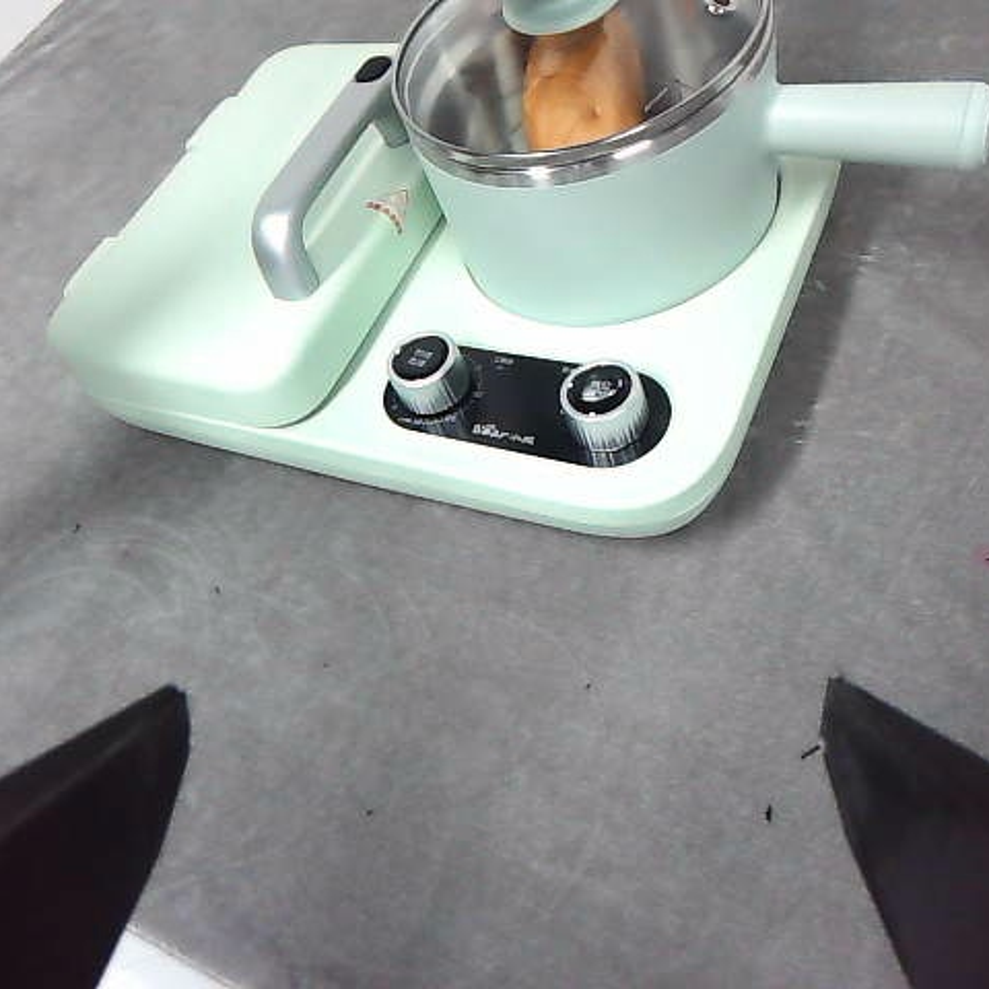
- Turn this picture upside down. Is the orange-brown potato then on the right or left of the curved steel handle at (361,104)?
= left
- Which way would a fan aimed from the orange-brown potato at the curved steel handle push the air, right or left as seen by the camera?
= left
